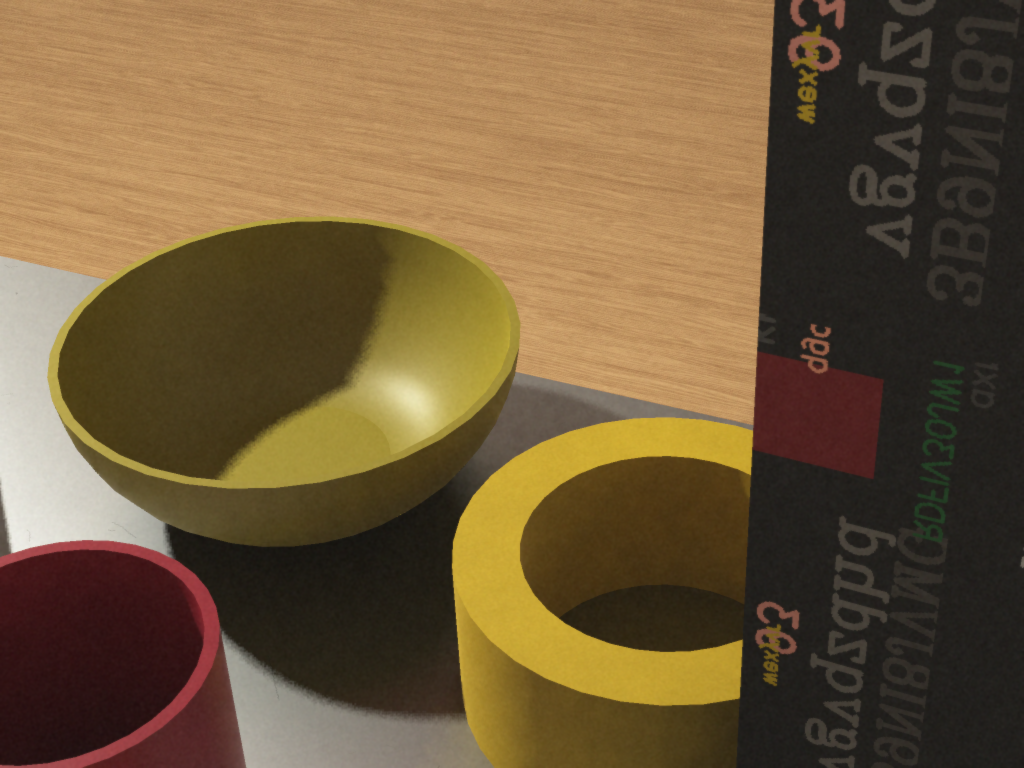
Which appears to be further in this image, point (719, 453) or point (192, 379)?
point (192, 379)

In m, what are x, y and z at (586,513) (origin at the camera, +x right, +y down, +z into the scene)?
(0.021, 0.036, 0.503)

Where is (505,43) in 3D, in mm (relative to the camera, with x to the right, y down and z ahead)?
(-11, -551, 2918)

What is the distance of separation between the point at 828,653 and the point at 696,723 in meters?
0.088

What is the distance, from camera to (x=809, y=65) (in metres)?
0.277

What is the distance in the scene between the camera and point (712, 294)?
2.307 m

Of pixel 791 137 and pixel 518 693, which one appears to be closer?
pixel 791 137

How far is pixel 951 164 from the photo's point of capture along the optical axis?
0.276 m

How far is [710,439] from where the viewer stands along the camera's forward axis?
503 millimetres

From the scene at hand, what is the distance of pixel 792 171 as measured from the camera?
289 millimetres

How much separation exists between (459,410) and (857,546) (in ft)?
0.851

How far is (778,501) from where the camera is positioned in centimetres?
32.9

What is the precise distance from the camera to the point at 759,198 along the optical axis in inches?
98.19

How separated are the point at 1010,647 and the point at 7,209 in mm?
2386

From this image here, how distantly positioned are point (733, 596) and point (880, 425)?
0.217 m

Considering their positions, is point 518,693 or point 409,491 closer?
point 518,693

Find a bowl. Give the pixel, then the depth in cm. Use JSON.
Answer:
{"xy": [287, 376], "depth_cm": 60.5}

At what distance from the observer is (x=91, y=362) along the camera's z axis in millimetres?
565
